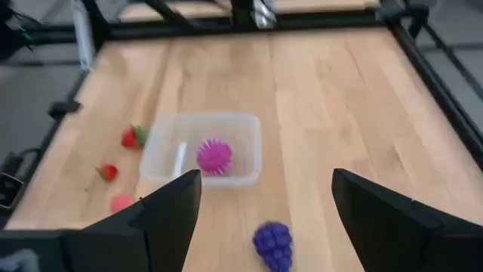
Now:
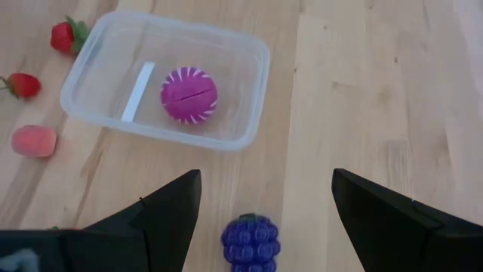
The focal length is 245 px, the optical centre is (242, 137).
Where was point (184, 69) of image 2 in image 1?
[209, 140]
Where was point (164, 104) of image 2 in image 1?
[200, 164]
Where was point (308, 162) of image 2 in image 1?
[302, 185]
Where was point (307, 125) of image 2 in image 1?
[296, 161]
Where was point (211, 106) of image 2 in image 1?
[229, 159]
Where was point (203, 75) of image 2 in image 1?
[221, 141]
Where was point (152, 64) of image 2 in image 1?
[185, 143]
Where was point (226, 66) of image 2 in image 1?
[233, 135]
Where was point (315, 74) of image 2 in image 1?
[294, 127]
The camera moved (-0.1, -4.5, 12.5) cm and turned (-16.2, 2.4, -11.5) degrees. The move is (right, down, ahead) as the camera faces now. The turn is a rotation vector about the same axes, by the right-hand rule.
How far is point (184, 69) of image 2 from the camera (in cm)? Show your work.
Same point in image 1: (209, 140)
Lens distortion: small
With the camera's turn undone = (209, 140) rotated by (16.2, -2.4, 11.5) degrees = (204, 61)
Disparity in x = 204 - 184 = 20 px
Pixels from centre = 204 - 242 = -38 px
Depth = (focal length * move right - pixels from centre * move ahead) / disparity = (245 * (-0.1) - (-38) * 12.5) / 20 = (-24.5 - (-475)) / 20 = 450.5 / 20 = 22.5 cm
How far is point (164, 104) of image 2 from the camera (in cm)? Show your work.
Same point in image 1: (200, 164)
Lens distortion: small
With the camera's turn undone = (200, 164) rotated by (16.2, -2.4, 11.5) degrees = (191, 84)
Disparity in x = 191 - 164 = 27 px
Pixels from centre = 191 - 242 = -51 px
Depth = (focal length * move right - pixels from centre * move ahead) / disparity = (245 * (-0.1) - (-51) * 12.5) / 27 = (-24.5 - (-637.5)) / 27 = 613 / 27 = 22.7 cm
